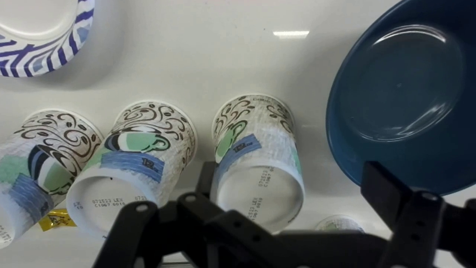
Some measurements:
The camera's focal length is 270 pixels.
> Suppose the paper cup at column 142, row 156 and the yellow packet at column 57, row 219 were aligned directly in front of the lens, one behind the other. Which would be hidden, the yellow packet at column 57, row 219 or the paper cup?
The yellow packet.
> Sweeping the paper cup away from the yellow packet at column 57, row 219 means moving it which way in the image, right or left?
Right.
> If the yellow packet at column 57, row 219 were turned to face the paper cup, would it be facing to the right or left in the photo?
Right.
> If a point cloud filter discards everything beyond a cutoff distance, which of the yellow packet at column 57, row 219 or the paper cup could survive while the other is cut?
The paper cup.
